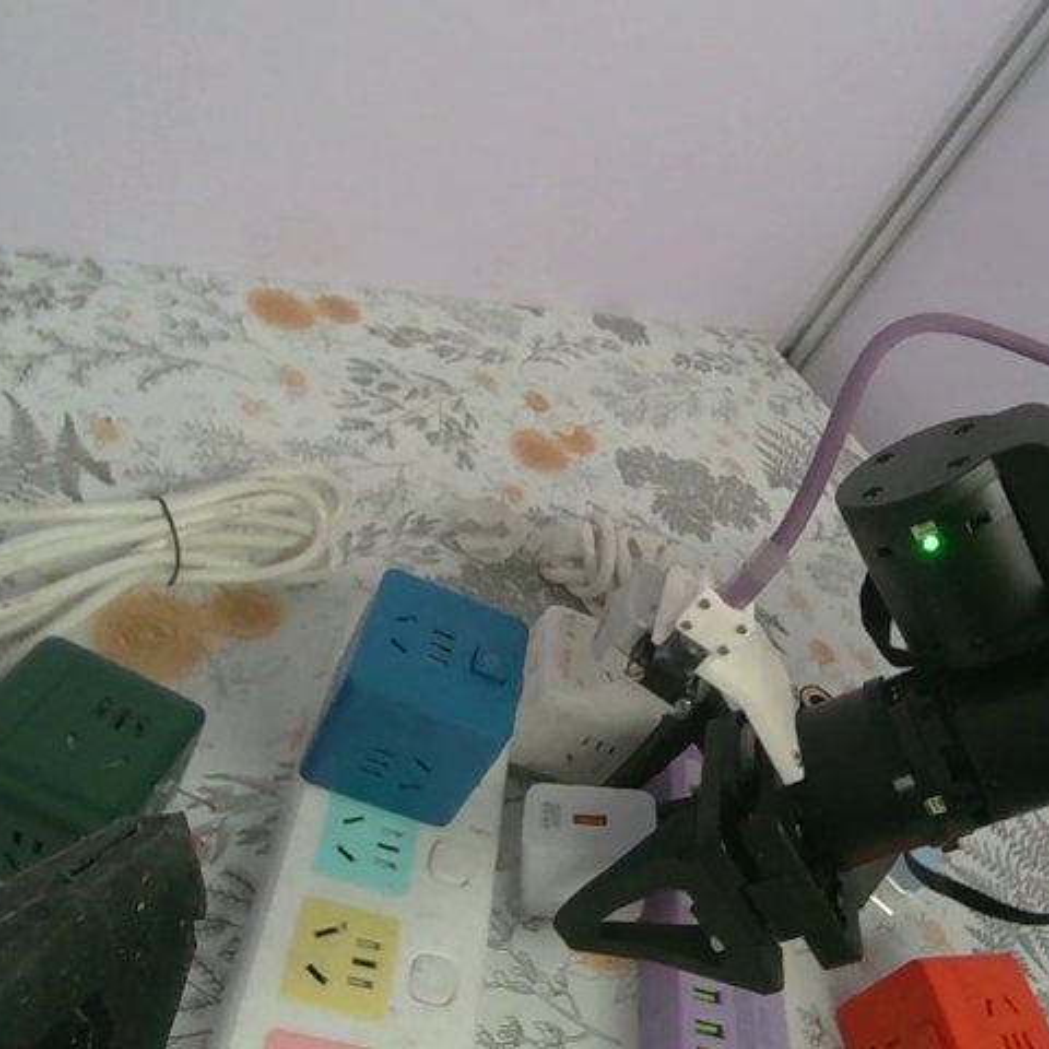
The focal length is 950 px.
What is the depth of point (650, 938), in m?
0.336
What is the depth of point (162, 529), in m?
0.380
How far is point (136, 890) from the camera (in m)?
0.085
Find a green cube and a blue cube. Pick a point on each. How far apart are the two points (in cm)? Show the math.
Green cube: pixel (62, 759), depth ~ 27.6 cm
Blue cube: pixel (416, 726), depth ~ 31.6 cm
Offset across the image ~ 9.6 cm
Depth offset = 31.6 - 27.6 = 4.0 cm
Total distance = sqrt(offset across the image**2 + depth offset**2) = sqrt(9.6**2 + 4.0**2) = 10.4 cm
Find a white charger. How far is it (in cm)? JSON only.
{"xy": [582, 820], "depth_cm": 35.7}
